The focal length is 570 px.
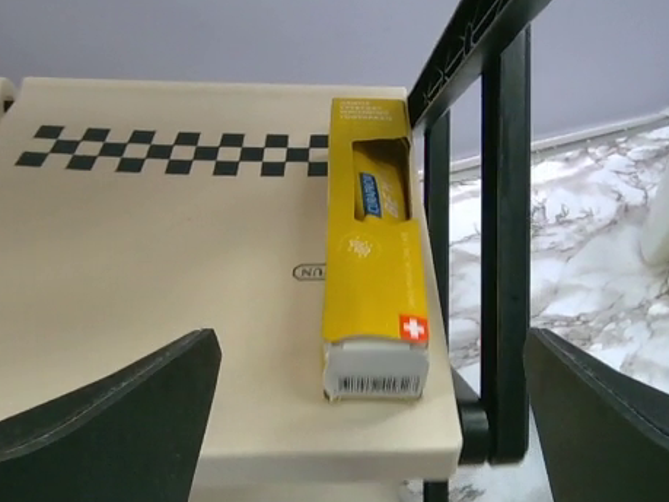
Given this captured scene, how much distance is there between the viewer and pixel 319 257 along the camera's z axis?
256mm

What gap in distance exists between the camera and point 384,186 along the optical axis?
25.0 cm

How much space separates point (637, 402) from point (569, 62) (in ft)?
2.229

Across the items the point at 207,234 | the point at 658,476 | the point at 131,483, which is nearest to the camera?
the point at 658,476

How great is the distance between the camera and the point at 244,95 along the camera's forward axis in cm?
35.3

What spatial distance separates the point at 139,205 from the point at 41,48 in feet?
0.824

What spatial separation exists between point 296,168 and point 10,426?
0.228m

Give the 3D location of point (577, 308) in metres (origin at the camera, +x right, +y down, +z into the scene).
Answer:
(0.235, 0.055, 0.529)

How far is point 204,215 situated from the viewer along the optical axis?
279mm

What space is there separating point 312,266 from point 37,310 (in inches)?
4.33

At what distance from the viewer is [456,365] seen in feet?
1.591

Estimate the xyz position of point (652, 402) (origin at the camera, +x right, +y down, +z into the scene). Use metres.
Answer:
(0.051, 0.024, 0.087)

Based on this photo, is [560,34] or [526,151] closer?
[526,151]

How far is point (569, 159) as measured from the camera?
697mm

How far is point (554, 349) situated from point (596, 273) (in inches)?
19.57

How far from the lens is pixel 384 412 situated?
0.196 meters

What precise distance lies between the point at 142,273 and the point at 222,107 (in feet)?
0.442

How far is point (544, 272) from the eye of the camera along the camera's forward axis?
563 mm

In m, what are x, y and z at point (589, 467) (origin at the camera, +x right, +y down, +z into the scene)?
(0.043, 0.037, 0.092)

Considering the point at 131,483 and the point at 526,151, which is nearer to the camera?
the point at 131,483

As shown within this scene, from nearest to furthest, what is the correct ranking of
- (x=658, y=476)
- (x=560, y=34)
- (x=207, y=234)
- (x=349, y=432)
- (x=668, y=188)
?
(x=658, y=476) → (x=349, y=432) → (x=207, y=234) → (x=668, y=188) → (x=560, y=34)

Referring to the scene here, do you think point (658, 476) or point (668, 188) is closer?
point (658, 476)

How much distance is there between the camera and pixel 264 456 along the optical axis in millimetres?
191
